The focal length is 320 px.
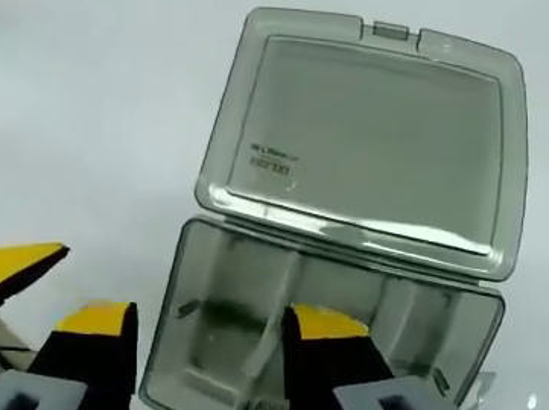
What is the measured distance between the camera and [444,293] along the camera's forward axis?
0.534 ft

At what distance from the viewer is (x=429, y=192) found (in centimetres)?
14.4

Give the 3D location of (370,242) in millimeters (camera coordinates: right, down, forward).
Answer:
(44, 17, 142)

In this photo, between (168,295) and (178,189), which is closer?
(168,295)

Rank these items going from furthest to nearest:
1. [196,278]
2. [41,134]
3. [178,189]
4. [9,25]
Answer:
1. [9,25]
2. [41,134]
3. [178,189]
4. [196,278]

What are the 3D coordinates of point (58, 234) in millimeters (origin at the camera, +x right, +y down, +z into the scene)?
(-174, 30, 220)

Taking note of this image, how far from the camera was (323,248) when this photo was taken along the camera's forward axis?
0.14 meters

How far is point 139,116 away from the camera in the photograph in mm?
207

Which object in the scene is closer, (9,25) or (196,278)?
(196,278)

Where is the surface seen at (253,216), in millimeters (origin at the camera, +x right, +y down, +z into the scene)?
(-10, 5, 151)

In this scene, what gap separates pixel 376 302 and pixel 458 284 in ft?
0.19

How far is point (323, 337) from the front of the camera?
0.304 feet

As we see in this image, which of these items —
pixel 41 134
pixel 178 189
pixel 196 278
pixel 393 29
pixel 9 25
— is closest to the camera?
pixel 393 29

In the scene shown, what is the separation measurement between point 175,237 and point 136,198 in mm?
41

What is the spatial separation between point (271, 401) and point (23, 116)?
33.2 cm

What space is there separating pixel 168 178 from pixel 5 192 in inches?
7.99

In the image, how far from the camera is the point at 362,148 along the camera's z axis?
0.15 metres

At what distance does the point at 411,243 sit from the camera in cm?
13.8

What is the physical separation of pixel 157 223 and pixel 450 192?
17.5cm

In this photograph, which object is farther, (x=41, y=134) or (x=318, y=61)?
(x=41, y=134)

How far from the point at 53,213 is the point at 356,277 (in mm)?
235

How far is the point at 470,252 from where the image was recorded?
5.23 inches

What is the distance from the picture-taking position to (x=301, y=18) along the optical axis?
155 millimetres
